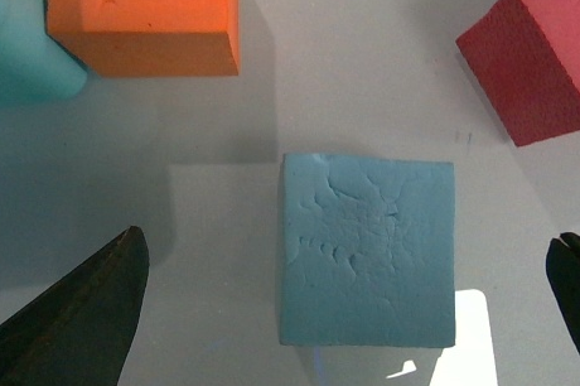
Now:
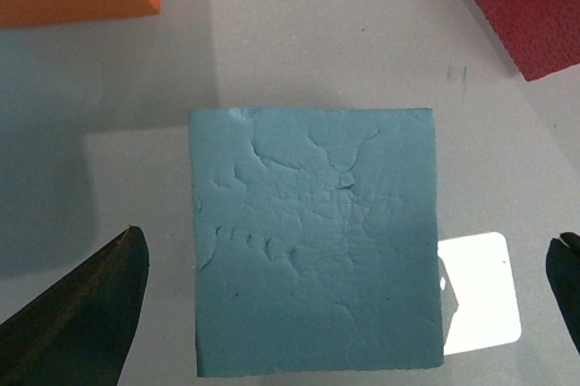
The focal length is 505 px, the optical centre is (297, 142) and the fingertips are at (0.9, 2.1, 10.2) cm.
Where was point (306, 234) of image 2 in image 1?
[362, 245]
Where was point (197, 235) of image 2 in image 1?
[286, 241]
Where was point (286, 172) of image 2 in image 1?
[350, 200]
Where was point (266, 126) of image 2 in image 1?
[338, 168]
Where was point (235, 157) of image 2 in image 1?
[315, 187]
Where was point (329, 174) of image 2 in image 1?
[380, 204]
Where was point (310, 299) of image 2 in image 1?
[363, 292]
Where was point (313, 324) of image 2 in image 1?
[364, 311]
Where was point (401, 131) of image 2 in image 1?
[431, 178]
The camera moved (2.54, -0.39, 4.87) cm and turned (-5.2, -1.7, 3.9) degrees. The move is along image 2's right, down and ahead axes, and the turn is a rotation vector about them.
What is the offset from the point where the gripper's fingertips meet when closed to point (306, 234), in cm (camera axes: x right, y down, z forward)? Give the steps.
Match in image 1: (362, 245)
Lens distortion: small
Corrected for the turn = (362, 245) rotated by (5.2, 1.7, -3.9) degrees = (382, 193)
Parallax in x = 382 - 306 = 76 px
Pixels from centre = 382 - 297 = 85 px
Depth = (focal length * move right - pixels from centre * move ahead) / parallax = (505 * 2.54 - 85 * 4.87) / 76 = (1282.7 - 413.95) / 76 = 868.75 / 76 = 11.4 cm
Right of the camera = (x - centre x) * depth / focal length = (306 - 297) * 11.4 / 505 = 0.2 cm
Down from the camera = (y - centre y) * depth / focal length = (234 - 142) * 11.4 / 505 = 2.1 cm
Offset = (right, down, depth) - fingertips = (0.2, 2.1, 11.4) - (0.9, 2.1, 10.2) = (-0.7, 0.0, 1.2) cm
Between the fingers? maybe
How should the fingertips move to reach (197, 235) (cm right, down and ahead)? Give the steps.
Match in image 1: (286, 241)
Lens distortion: small
Corrected for the turn = (286, 241) rotated by (5.2, 1.7, -3.9) degrees = (306, 194)
Parallax in x = 306 - 197 = 109 px
Pixels from centre = 306 - 297 = 9 px
Depth = (focal length * move right - pixels from centre * move ahead) / parallax = (505 * 2.54 - 9 * 4.87) / 109 = (1282.7 - 43.83) / 109 = 1238.87 / 109 = 11.4 cm
Right of the camera = (x - centre x) * depth / focal length = (197 - 297) * 11.4 / 505 = -2.3 cm
Down from the camera = (y - centre y) * depth / focal length = (235 - 142) * 11.4 / 505 = 2.1 cm
Offset = (right, down, depth) - fingertips = (-2.3, 2.1, 11.4) - (0.9, 2.1, 10.2) = (-3.2, 0.0, 1.2) cm
Between the fingers? maybe
